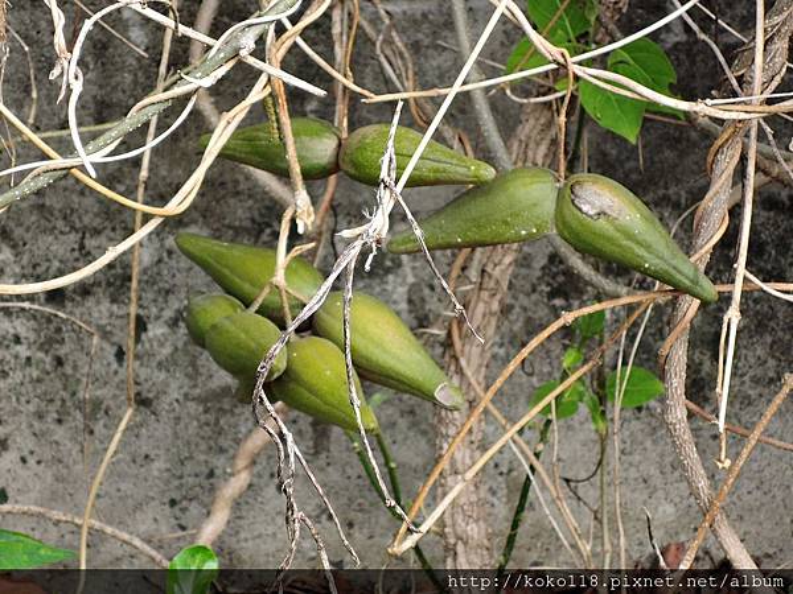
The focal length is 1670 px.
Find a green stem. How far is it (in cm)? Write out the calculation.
Location: (521, 504)
Opposite edges: (498, 590), (549, 419)
Apparent size = √((549 − 498)² + (590 − 419)²) = 178 px
Physical size ≈ 6.9 cm
Depth = focal length × physical size / apparent size = 1670 × 6.9 / 178 = 64.7 cm
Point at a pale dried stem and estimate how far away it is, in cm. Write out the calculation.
Location: (131, 313)
Opposite edges: (83, 566), (171, 0)
Apparent size = √((171 − 83)² + (566 − 0)²) = 573 px
Physical size ≈ 21.3 cm
Depth = focal length × physical size / apparent size = 1670 × 21.3 / 573 = 62.1 cm
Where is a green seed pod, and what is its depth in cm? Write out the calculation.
Location: (489, 214)
Opposite edges: (387, 248), (558, 190)
Apparent size = √((558 − 387)² + (248 − 190)²) = 181 px
Physical size ≈ 5.4 cm
Depth = focal length × physical size / apparent size = 1670 × 5.4 / 181 = 49.8 cm
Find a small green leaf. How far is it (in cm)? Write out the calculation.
Location: (646, 69)
Opposite edges: (624, 46), (682, 116)
Apparent size = √((682 − 624)² + (116 − 46)²) = 91 px
Physical size ≈ 3.3 cm
Depth = focal length × physical size / apparent size = 1670 × 3.3 / 91 = 60.6 cm
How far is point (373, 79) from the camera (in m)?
0.67
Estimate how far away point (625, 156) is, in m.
0.68
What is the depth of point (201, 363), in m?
0.69
